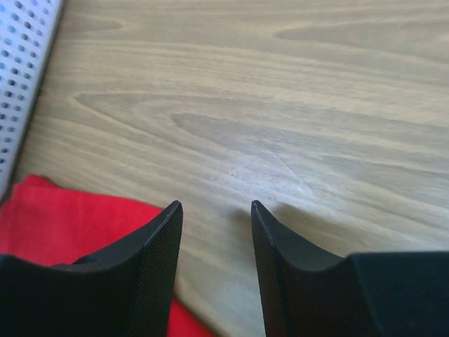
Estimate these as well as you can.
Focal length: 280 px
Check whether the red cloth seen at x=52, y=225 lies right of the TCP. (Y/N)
N.

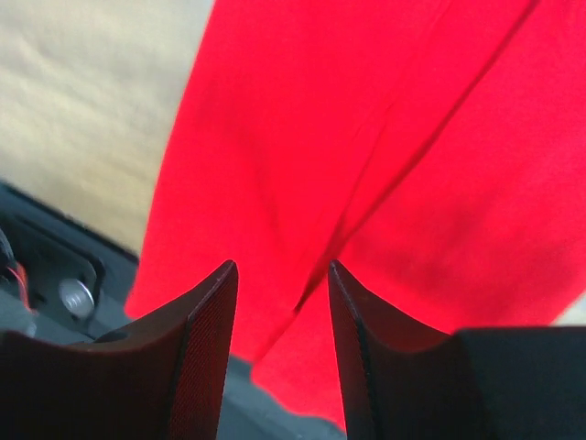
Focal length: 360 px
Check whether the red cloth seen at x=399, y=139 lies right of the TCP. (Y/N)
Y.

